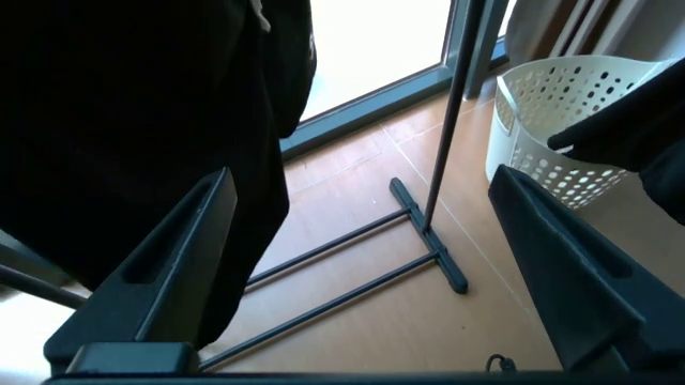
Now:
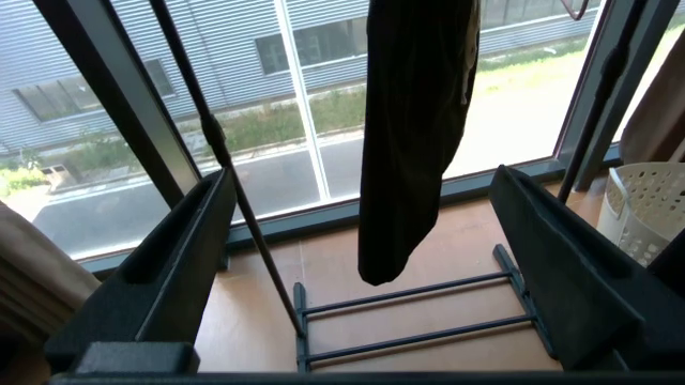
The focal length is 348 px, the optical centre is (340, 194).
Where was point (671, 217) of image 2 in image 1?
[556, 115]
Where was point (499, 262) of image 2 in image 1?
[396, 198]
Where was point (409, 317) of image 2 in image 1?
[309, 285]
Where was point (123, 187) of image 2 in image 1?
out of view
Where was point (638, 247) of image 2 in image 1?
[529, 163]
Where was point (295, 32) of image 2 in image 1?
out of view
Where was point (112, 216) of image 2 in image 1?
out of view
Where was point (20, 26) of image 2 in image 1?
out of view
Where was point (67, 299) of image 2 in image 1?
out of view
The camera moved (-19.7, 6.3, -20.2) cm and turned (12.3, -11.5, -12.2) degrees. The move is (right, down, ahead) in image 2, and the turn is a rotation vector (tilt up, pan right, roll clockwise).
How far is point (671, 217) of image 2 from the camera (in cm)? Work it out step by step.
Same point in image 1: (556, 115)
Lens distortion: small
Corrected for the turn = (556, 115) rotated by (-12.3, 11.5, 12.2) degrees = (670, 247)
Disparity in y = 247 - 217 = 30 px
Pixels from centre = 247 - 194 = 53 px
Depth = (focal length * move down - pixels from centre * move ahead) / disparity = (348 * 6.3 - 53 * (-20.2)) / 30 = (2192.4 - (-1070.6)) / 30 = 3263 / 30 = 108.8 cm
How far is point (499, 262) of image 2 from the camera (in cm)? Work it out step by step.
Same point in image 1: (396, 198)
Lens distortion: small
Corrected for the turn = (396, 198) rotated by (-12.3, 11.5, 12.2) degrees = (463, 297)
Disparity in x = 463 - 499 = -36 px
Pixels from centre = 463 - 340 = 123 px
Depth = (focal length * move right - pixels from centre * move ahead) / disparity = (348 * (-19.7) - 123 * (-20.2)) / (-36) = (-6855.6 - (-2484.6)) / (-36) = -4371 / (-36) = 121.4 cm
